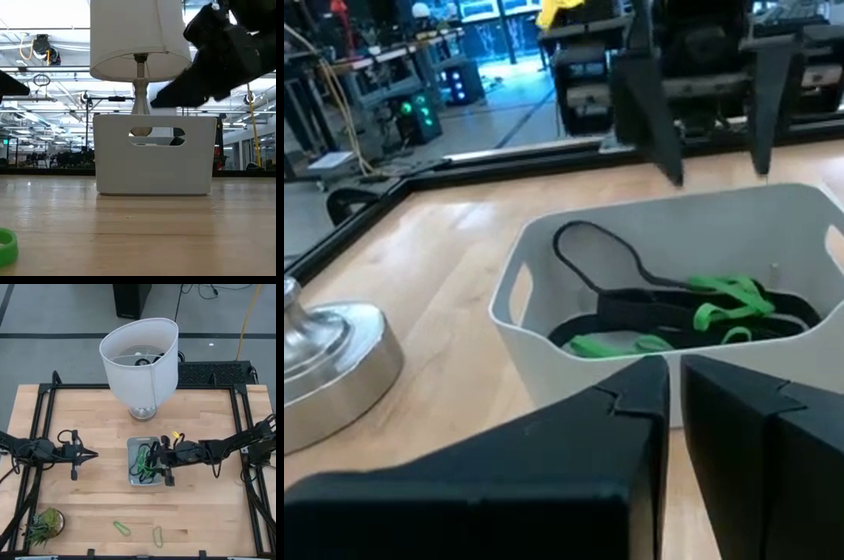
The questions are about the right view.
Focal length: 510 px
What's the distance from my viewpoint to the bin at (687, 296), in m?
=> The camera is 0.326 m from the bin at (687, 296).
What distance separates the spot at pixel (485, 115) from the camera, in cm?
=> 422.5 cm or so.
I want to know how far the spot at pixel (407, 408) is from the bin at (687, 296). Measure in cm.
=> Around 19.2 cm, point to point.
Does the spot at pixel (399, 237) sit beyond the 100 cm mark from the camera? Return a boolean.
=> False
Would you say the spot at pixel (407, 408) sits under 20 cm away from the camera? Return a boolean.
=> False
